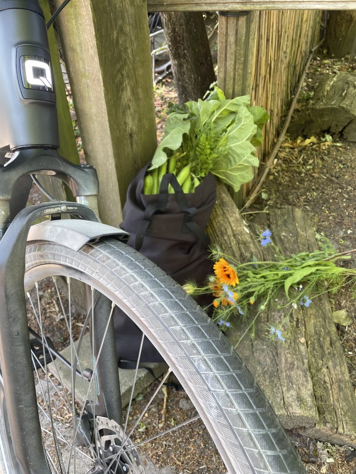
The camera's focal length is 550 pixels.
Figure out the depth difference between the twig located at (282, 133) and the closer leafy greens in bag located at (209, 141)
It's 0.57 m farther away.
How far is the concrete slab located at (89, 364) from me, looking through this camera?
It's 1.36 m away.
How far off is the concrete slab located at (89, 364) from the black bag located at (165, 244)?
It comes to 0.37 m.
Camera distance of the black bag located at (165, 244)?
1.26 m from the camera.
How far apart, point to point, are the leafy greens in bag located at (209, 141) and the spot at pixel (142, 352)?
About 0.53 m, straight-line.
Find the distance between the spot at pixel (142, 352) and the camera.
Depth: 1.31 m.
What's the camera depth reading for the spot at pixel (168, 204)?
1.24 m, roughly.
